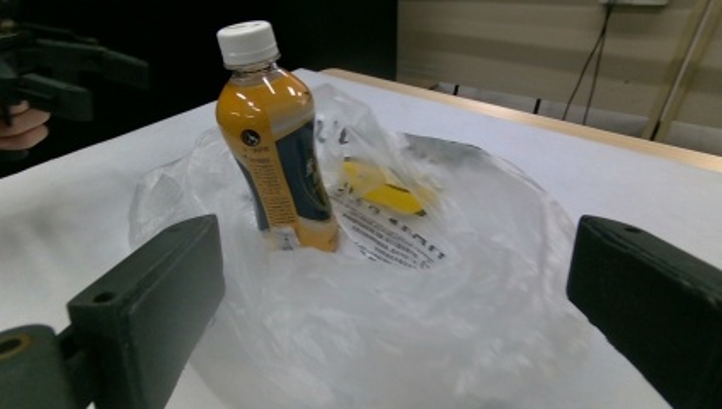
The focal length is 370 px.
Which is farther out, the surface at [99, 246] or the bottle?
The surface at [99, 246]
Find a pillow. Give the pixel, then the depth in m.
Not in this picture
